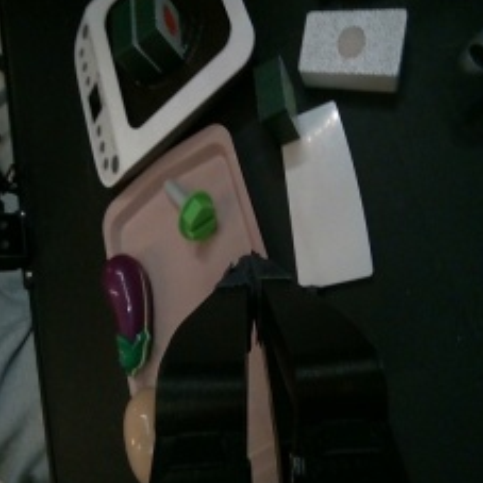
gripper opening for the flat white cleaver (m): 0.052
